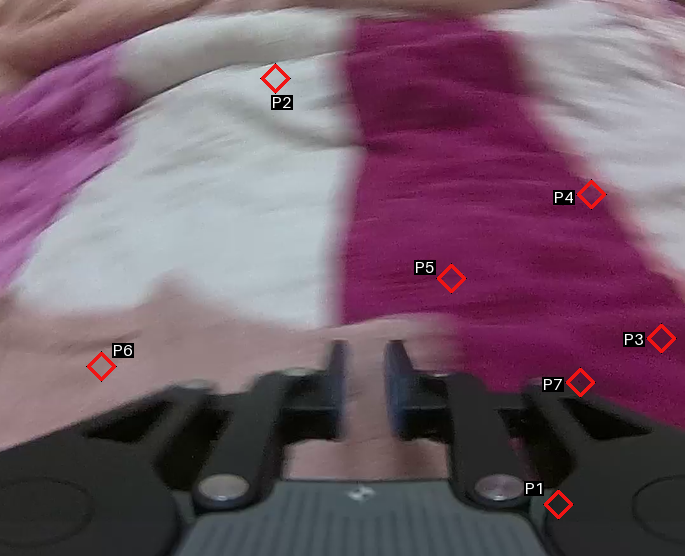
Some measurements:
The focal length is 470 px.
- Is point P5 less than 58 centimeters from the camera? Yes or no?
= Yes.
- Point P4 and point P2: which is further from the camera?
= point P2
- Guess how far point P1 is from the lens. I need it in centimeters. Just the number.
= 5.1
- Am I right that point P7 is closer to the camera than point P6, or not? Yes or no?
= Yes.
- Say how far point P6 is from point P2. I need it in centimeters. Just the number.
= 35.2
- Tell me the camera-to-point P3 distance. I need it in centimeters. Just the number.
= 18.2
